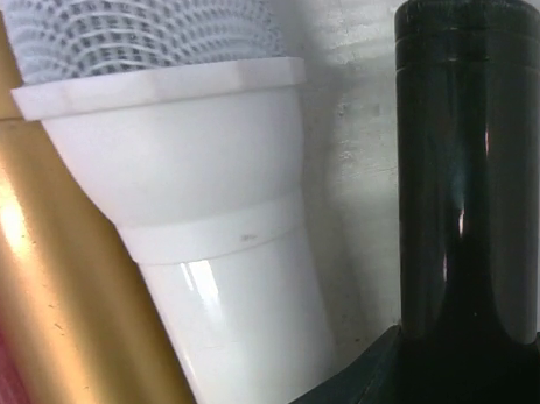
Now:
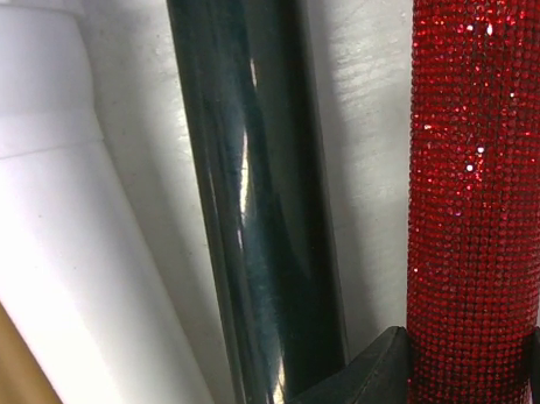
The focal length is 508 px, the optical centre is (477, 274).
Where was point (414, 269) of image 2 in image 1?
moved
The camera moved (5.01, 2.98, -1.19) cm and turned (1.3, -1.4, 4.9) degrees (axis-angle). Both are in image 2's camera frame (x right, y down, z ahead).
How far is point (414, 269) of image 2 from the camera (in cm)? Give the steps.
Same point in image 1: it moved, so can't triangulate
Depth by eye ≈ 13.2 cm
